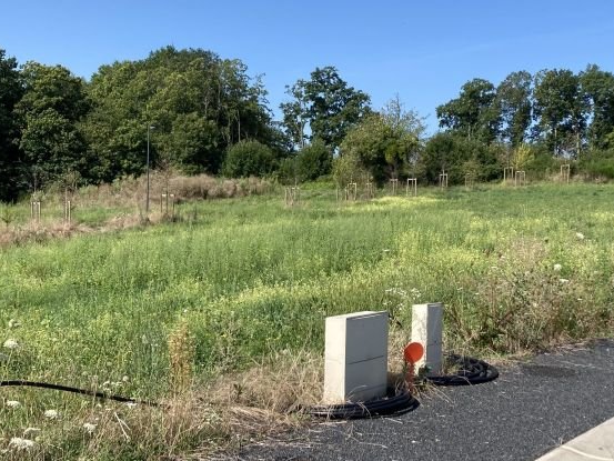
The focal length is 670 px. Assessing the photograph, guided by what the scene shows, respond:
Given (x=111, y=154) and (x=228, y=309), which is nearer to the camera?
(x=228, y=309)

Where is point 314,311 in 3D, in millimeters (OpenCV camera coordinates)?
(90, 877, 7285)

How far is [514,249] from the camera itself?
8764 mm

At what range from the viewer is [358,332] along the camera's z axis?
4732 millimetres

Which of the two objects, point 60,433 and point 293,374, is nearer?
point 60,433

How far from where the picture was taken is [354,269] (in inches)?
447

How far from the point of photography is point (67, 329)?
22.6 feet

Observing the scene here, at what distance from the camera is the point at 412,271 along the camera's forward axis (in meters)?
9.38

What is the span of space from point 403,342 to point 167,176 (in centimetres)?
4502

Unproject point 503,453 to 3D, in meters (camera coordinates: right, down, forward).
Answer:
(1.19, 1.36, 3.99)

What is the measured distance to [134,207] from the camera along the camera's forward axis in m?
37.2

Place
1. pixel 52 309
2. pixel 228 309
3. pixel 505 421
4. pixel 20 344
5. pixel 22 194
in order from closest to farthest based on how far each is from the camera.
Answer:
pixel 505 421
pixel 20 344
pixel 228 309
pixel 52 309
pixel 22 194

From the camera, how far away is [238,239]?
53.1 ft

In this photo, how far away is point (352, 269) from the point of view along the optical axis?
1162 cm

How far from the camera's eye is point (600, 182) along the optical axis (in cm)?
5595

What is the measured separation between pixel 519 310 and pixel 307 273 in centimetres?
566

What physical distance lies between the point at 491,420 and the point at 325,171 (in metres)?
59.3

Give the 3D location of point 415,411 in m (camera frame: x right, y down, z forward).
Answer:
(0.79, 1.31, 4.82)

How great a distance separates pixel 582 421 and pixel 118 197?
143 ft

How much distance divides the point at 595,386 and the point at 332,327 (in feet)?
7.71

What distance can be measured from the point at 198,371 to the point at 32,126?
5850 cm

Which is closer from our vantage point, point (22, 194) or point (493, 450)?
point (493, 450)

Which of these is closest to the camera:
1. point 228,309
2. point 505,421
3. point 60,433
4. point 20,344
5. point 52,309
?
point 60,433
